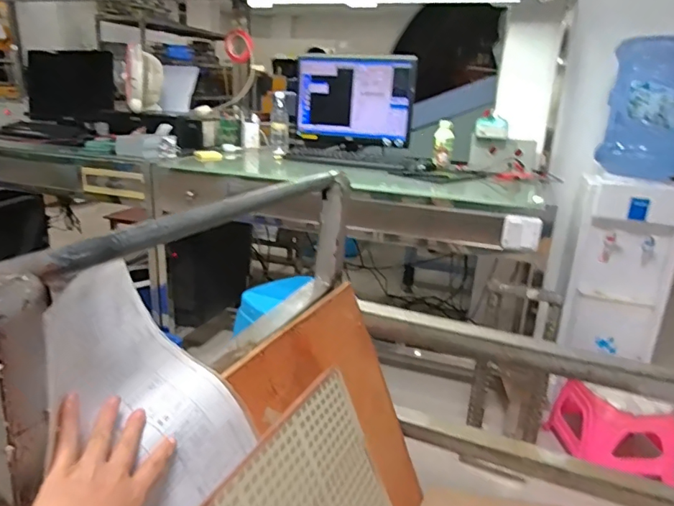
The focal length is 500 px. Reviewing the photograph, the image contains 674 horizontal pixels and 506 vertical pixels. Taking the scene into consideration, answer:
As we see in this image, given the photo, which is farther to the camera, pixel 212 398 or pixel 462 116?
pixel 462 116

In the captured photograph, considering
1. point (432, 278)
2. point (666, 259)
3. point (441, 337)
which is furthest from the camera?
point (432, 278)

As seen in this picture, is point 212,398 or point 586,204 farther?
point 586,204

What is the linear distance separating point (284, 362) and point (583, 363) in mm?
465

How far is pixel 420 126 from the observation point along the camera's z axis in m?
2.117

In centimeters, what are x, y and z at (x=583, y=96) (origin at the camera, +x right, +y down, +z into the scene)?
(89.5, -56.7, 180.6)

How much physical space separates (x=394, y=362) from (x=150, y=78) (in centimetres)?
150.9

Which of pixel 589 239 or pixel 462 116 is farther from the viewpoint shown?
pixel 462 116

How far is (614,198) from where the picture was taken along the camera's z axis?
1470 mm

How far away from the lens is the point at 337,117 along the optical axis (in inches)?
72.09

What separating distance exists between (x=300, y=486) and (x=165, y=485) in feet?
0.684

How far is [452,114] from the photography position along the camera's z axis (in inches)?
84.34

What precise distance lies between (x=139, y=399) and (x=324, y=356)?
333mm

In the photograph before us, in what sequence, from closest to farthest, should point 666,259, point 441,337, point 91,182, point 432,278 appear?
point 441,337 → point 666,259 → point 91,182 → point 432,278

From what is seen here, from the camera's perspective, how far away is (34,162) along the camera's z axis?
1.800 metres

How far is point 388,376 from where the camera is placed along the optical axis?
7.330 feet

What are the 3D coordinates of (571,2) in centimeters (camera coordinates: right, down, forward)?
(76.4, -81.5, 162.1)

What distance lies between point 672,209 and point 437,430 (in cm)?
102.9

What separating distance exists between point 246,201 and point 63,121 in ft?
6.615

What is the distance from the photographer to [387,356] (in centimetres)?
210.5

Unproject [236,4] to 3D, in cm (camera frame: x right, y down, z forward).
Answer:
(-42.0, -103.4, 207.4)

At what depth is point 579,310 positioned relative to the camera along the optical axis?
1.601 m

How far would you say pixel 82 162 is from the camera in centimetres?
174.5
